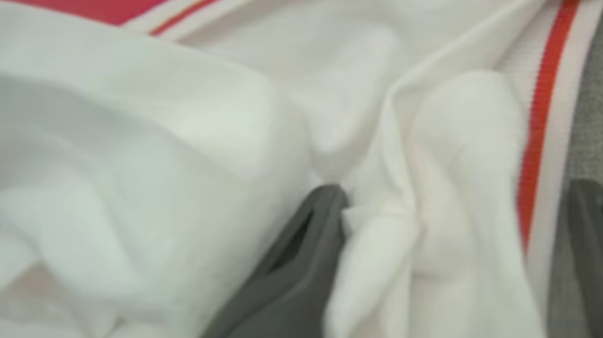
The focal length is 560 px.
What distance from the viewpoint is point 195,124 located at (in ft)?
0.33

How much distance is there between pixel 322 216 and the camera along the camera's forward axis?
0.313 ft

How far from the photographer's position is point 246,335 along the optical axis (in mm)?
78

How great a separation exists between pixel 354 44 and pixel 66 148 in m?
0.05

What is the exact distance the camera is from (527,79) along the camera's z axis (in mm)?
91

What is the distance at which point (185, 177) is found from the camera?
94mm

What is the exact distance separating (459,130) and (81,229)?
0.06 meters

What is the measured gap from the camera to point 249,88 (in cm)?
10.3

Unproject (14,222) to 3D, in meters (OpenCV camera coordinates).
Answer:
(-0.048, 0.009, 0.109)

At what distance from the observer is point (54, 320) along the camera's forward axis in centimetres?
10.8

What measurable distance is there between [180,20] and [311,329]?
0.227 feet

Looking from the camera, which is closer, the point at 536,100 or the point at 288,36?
the point at 536,100

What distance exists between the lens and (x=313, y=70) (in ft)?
0.36

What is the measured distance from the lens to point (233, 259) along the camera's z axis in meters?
0.09

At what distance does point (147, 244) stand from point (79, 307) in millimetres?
22

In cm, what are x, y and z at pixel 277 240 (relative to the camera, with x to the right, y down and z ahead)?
(-0.4, 1.2, 9.4)

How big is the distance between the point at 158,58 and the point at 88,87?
1.2 centimetres

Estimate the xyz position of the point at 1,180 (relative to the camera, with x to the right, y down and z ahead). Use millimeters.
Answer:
(-52, 2, 113)

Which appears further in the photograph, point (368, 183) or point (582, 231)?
point (368, 183)

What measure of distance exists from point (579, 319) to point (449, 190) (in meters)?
0.03

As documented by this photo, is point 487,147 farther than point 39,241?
No
